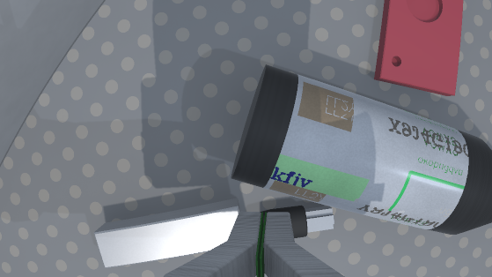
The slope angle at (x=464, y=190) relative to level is 4 degrees.
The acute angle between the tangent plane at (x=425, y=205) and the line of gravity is 61 degrees.
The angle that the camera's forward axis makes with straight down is 4 degrees.
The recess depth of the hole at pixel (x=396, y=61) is 0.005 metres.
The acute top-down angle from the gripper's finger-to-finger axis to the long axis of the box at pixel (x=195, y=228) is 12 degrees.
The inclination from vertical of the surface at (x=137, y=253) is 90 degrees.
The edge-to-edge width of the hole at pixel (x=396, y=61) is 0.006 metres.
